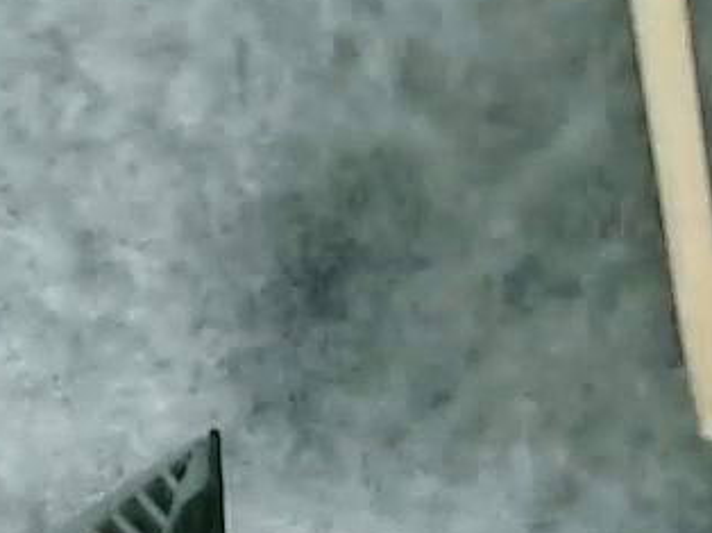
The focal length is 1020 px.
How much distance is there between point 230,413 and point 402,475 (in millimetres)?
25

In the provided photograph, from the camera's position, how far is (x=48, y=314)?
5.16 inches

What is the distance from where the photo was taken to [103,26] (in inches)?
4.80

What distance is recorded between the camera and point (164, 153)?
4.97 inches

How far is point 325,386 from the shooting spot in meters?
0.135

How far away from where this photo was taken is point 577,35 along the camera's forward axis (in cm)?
12.4

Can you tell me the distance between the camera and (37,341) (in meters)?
0.132

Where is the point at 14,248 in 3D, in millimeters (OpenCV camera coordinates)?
(-43, -2, 129)

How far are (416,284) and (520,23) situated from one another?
3.4 cm

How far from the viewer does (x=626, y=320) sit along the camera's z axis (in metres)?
0.134

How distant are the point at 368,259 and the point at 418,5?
0.102ft

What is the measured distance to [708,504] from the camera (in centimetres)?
14.2

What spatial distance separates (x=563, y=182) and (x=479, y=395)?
0.030m

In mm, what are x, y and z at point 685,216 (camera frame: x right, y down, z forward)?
(41, -6, 128)

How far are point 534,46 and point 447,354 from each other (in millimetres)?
40

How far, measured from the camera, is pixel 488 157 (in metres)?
0.128

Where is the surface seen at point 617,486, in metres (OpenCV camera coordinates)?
(0.036, 0.030, 0.140)

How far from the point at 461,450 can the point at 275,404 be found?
2.6cm
